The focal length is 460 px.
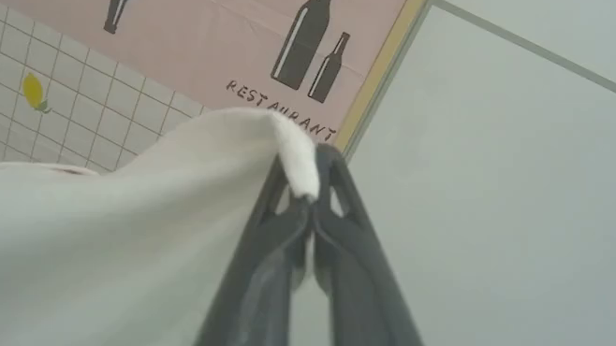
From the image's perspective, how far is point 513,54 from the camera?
76.9 centimetres

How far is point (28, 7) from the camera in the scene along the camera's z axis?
25.52 inches

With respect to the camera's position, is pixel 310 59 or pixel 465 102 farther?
pixel 465 102

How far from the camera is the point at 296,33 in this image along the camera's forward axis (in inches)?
25.03

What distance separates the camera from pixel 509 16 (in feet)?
2.43

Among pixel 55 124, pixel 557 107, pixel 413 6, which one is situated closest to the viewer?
pixel 413 6

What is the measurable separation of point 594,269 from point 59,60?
3.342 ft

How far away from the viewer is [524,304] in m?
0.96

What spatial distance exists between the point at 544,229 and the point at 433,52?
1.311 ft

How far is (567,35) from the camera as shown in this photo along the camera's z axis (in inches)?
29.32

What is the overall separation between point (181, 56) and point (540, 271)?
77.8cm

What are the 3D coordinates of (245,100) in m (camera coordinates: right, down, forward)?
(-0.087, -0.102, 0.641)

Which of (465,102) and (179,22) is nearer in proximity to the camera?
(179,22)

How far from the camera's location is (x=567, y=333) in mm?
971

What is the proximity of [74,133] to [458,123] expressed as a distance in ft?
2.13

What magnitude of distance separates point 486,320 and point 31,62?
96.3cm

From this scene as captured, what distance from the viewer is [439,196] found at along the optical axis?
34.88 inches

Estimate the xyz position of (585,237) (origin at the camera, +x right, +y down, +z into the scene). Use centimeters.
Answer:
(51.9, 11.8, 88.6)

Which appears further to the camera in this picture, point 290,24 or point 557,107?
point 557,107

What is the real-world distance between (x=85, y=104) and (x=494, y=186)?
723 mm

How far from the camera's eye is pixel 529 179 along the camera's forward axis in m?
0.85

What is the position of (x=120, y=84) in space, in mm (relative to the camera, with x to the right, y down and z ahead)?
(-284, -133, 678)

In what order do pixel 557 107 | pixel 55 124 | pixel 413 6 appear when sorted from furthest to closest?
pixel 557 107 → pixel 55 124 → pixel 413 6
